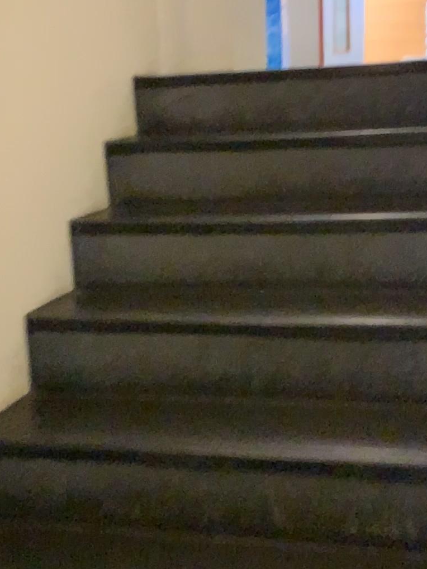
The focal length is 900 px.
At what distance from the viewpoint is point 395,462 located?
1510mm

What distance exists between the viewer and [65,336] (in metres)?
1.89

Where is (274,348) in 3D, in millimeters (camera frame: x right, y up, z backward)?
(121, -129, -1783)

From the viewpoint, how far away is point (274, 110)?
96.8 inches

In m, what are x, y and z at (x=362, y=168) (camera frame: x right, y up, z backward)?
(0.36, 0.28, -2.17)

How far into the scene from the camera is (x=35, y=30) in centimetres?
199

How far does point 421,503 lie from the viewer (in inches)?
58.3

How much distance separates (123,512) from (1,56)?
94 cm

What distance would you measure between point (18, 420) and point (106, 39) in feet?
3.75

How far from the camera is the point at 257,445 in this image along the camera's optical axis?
5.28 ft

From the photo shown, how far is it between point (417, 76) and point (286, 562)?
1.42 metres

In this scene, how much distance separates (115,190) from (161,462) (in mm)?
939

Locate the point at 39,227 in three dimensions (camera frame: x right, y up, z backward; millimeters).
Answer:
(-389, 128, -2008)

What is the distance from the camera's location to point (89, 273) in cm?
209

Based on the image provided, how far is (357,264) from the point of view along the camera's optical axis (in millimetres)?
1951

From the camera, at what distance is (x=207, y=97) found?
2516 mm
